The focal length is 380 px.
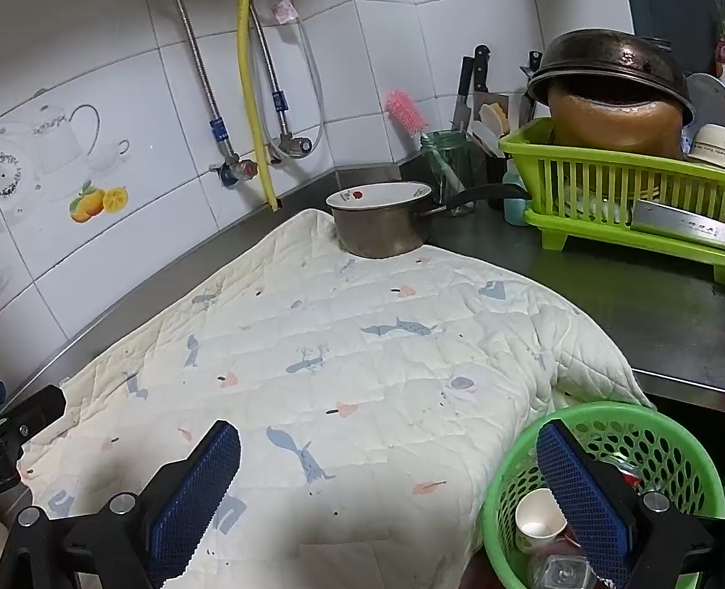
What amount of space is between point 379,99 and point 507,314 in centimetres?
49.7

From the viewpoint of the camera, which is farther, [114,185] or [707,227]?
[114,185]

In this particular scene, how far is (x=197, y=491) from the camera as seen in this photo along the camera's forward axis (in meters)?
0.084

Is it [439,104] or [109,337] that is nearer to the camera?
[109,337]

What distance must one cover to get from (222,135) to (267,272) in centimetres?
26.2

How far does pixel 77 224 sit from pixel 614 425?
77.8 cm

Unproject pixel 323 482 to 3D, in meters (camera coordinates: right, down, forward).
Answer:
(-0.037, 0.167, 0.310)

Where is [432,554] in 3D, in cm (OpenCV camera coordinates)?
(5.1, 19.9, 23.9)

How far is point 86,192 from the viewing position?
44.6 centimetres

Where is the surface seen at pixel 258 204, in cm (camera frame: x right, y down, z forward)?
(-20.3, -17.6, 70.8)

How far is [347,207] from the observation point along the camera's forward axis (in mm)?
600

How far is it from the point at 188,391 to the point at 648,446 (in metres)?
0.595

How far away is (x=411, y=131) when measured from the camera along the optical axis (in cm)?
69.6

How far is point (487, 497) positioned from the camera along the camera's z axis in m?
0.320

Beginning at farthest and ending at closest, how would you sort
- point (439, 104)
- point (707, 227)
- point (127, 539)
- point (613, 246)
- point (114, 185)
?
point (439, 104) > point (613, 246) > point (114, 185) > point (707, 227) > point (127, 539)

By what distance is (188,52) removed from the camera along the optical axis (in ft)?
1.679

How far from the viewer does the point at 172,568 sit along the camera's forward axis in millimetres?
64

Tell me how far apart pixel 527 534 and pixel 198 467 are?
429 millimetres

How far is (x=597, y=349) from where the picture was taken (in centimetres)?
35.6

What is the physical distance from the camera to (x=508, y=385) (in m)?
0.352

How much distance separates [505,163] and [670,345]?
0.463 m

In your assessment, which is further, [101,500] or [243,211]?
[243,211]

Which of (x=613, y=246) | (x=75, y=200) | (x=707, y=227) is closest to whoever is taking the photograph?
(x=707, y=227)
